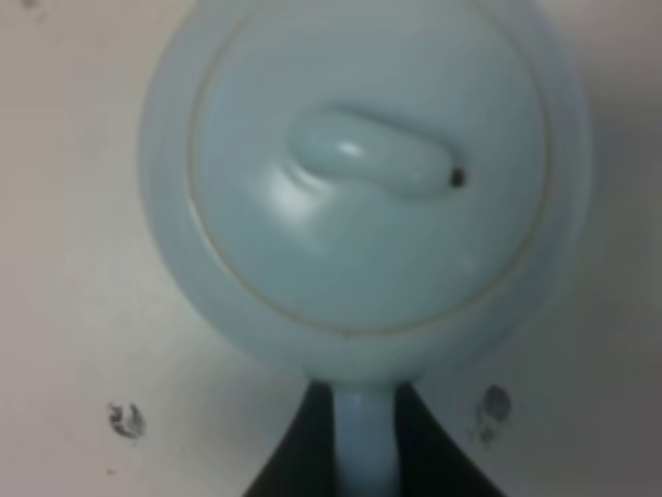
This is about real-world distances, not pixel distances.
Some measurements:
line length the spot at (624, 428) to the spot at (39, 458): 15 cm
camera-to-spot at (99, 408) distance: 17 cm
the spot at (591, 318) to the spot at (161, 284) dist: 11 cm
